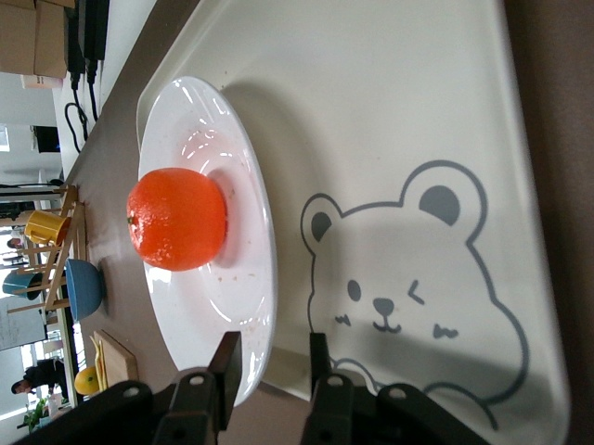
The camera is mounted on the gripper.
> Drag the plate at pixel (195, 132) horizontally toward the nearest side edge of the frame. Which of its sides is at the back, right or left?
right
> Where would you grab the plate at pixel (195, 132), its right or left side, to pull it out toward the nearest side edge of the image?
left
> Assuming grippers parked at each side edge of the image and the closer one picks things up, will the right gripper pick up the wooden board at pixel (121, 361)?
no
